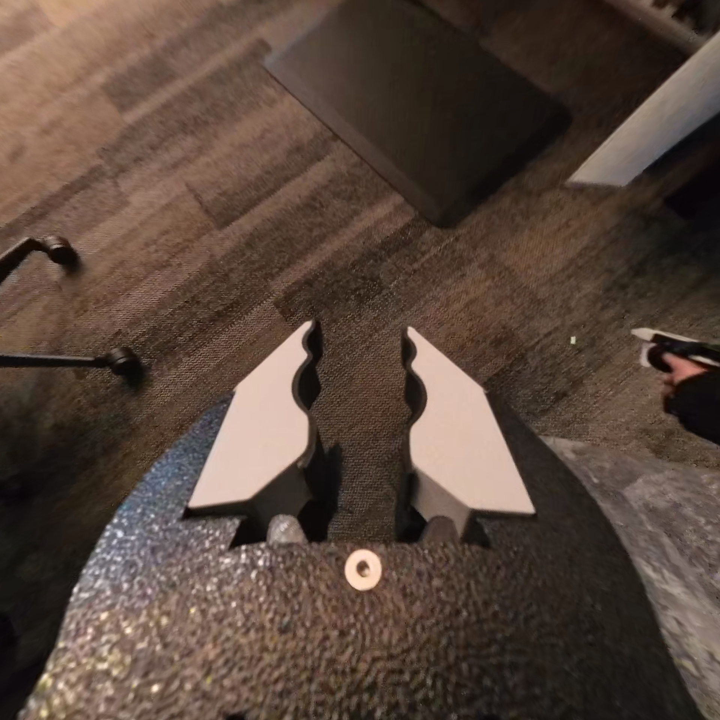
what depth is the surface at (162, 14) at
Answer in centimeters. Round it. Answer: 101 centimeters.
Tell me the distance between the camera and the surface at (279, 399). Answer in centimeters. Round it. Answer: 9 centimeters.
Which of the two, the surface at (29, 91) or the surface at (645, 493), is further from the camera? Answer: The surface at (29, 91).
How far from the camera would you say the surface at (686, 201) is? Answer in centimeters. Round it. Answer: 76 centimeters.
Camera distance of the surface at (341, 236)? Answer in centimeters. Round it. Answer: 81 centimeters.
Give me the range from the camera to the surface at (482, 135). Answer in centimeters. Round it. Answer: 83 centimeters.
Report the point-to-point distance between the surface at (686, 201) and the surface at (645, 493). Answer in centimeters. Round it. Answer: 89 centimeters.
